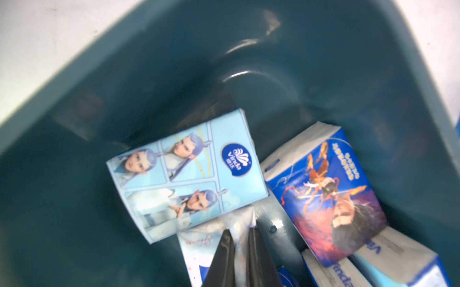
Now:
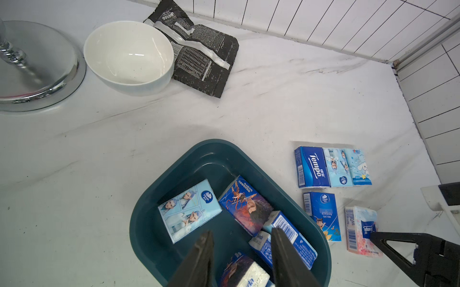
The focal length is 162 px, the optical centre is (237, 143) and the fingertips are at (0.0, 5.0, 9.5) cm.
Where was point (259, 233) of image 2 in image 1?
[340, 265]
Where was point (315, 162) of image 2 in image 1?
out of view
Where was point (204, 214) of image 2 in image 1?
[225, 199]
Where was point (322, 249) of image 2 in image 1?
out of view
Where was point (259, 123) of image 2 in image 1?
out of view
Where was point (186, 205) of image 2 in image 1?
[182, 173]
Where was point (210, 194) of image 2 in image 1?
[247, 156]
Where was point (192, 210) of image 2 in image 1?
[194, 186]
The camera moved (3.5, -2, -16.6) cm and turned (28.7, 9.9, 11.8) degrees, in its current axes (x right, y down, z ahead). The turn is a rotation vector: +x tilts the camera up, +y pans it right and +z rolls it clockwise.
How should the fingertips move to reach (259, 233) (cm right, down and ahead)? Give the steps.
Same point in image 1: (340, 265)
Lens distortion: small
Without the rotation = (340, 265) rotated by (-28.7, -9.9, -11.8) degrees = (405, 400)
Disparity in y = 400 − 233 = 167 px
Pixels from centre = 400 − 143 = 257 px
Depth = (focal length × move down − pixels from centre × move ahead) / disparity = (162 × (-2) − 257 × (-16.6)) / 167 = (-324 − (-4266.2)) / 167 = 3942.2 / 167 = 23.6 cm
Right of the camera ≈ 3.1 cm
Down from the camera ≈ 12.3 cm
From the fingertips = (right, down, depth) − fingertips = (3.1, 12.3, 23.6) − (0.0, 5.0, 9.5) = (3.1, 7.3, 14.1) cm
Between the fingers? no
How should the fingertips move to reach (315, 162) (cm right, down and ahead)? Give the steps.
Same point in image 1: out of view, so can't triangulate
Depth by eye ≈ 30.1 cm
Right of the camera ≈ 14.4 cm
Down from the camera ≈ 3.3 cm
From the fingertips = (right, down, depth) − fingertips = (14.4, 3.3, 30.1) − (0.0, 5.0, 9.5) = (14.4, -1.7, 20.6) cm
Between the fingers? no
